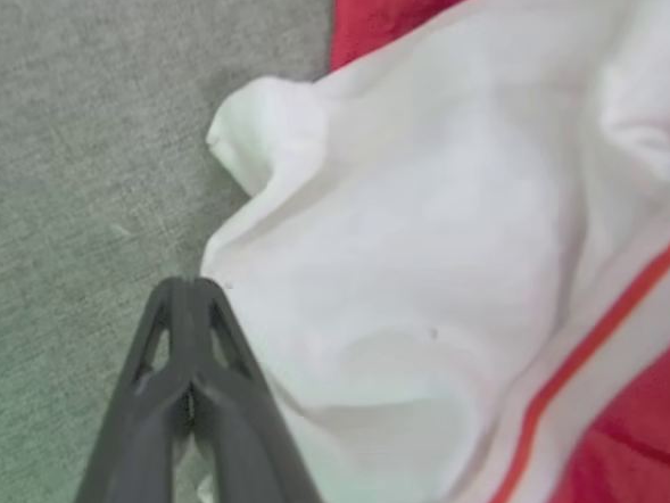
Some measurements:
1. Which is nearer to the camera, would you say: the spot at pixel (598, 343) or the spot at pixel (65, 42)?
the spot at pixel (65, 42)
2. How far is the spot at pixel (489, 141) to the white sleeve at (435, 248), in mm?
27 millimetres
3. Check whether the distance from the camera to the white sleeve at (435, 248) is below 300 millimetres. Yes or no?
yes
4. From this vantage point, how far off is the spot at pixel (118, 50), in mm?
121 millimetres
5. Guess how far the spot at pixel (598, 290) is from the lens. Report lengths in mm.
141 millimetres
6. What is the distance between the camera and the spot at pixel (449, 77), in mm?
130 millimetres
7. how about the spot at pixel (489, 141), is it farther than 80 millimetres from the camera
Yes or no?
yes
